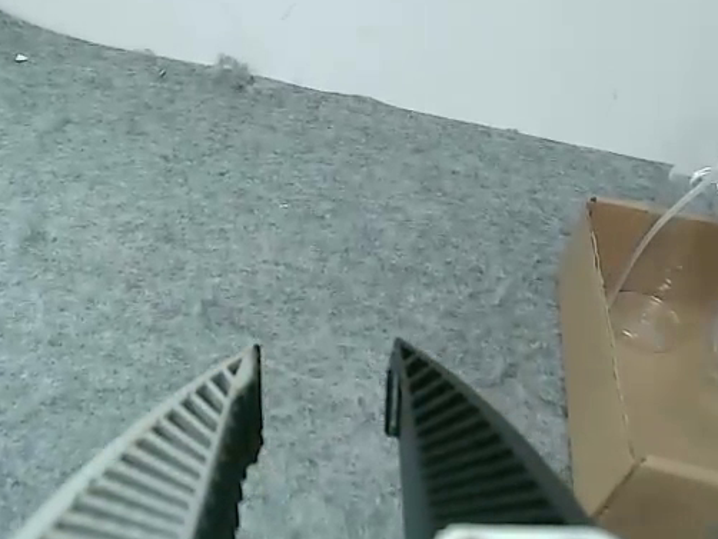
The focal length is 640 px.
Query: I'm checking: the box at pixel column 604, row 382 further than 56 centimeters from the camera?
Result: No
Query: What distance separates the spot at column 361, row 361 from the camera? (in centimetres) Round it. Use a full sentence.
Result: The camera's distance to the spot at column 361, row 361 comes out to 28 centimeters.
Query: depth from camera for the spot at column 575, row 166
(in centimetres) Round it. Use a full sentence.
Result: From where the picture was taken, the spot at column 575, row 166 is about 43 centimeters away.
